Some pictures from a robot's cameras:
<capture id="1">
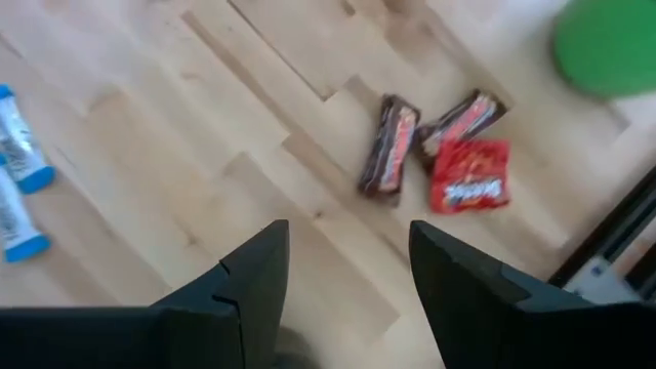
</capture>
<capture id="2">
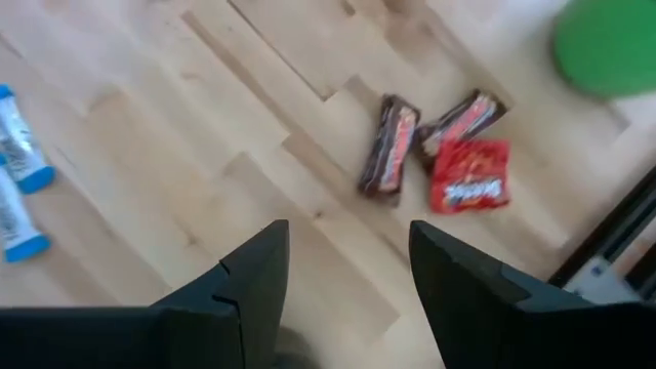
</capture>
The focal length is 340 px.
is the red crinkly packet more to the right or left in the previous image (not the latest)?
Right.

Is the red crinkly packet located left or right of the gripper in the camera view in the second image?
Right.

